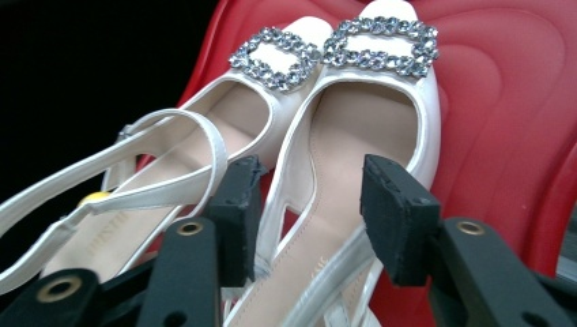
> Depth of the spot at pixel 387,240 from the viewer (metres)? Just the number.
0.082
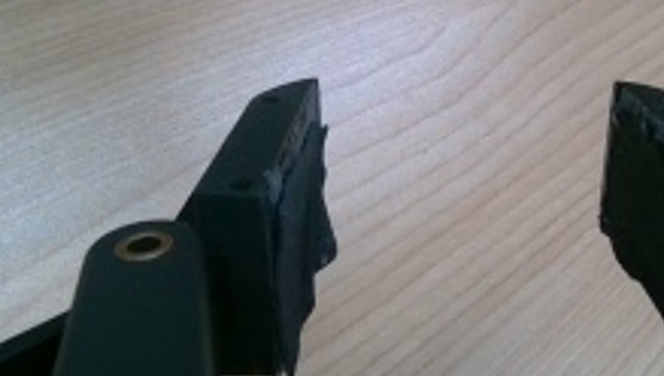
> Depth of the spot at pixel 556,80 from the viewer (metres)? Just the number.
0.206
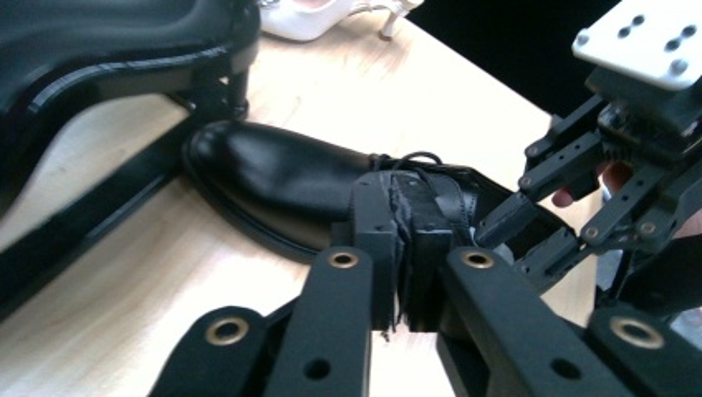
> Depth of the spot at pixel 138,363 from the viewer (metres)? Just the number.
0.208
